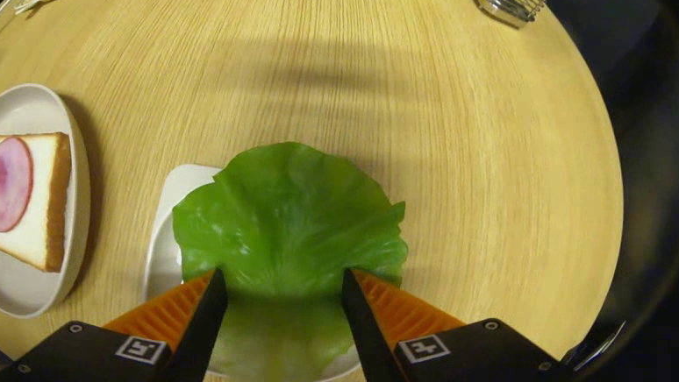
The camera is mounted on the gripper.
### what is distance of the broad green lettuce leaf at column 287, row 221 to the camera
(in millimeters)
around 136 mm

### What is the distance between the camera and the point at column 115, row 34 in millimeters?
around 159 mm

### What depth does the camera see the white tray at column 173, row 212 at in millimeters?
around 134 mm

